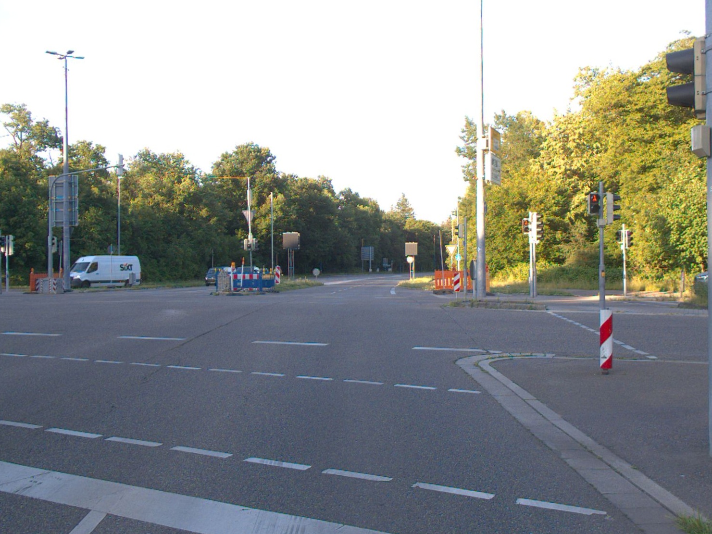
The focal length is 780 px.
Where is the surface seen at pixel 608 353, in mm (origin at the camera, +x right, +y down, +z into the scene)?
(4008, 1317, 12287)

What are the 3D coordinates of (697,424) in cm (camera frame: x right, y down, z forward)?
(309, 136, 701)

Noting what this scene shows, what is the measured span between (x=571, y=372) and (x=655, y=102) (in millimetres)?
46896

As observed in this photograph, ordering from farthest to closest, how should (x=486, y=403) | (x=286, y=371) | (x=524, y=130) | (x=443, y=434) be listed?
(x=524, y=130) → (x=286, y=371) → (x=486, y=403) → (x=443, y=434)

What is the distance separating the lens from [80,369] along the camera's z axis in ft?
35.8

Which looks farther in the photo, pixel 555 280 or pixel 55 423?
pixel 555 280

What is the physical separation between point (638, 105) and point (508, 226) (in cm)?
1276

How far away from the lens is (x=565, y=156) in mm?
65389

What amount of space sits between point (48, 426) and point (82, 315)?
620 inches

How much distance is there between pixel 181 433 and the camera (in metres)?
6.91

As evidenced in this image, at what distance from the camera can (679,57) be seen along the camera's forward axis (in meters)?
6.35

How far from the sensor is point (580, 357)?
39.2 feet

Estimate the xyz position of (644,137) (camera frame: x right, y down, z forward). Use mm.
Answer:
(18947, -8130, 50677)

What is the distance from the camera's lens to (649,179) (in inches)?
1949

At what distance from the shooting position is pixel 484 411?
7.85 metres

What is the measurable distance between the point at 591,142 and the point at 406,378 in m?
51.4

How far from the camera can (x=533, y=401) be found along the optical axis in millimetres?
8404

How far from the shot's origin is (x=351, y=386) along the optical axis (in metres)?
9.26

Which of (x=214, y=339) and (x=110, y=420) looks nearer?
(x=110, y=420)

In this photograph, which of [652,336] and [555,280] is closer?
[652,336]

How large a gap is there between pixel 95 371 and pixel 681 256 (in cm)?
3894

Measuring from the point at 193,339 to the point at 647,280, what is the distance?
33.8 m

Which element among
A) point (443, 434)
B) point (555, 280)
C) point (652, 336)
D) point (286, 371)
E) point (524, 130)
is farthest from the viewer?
point (524, 130)
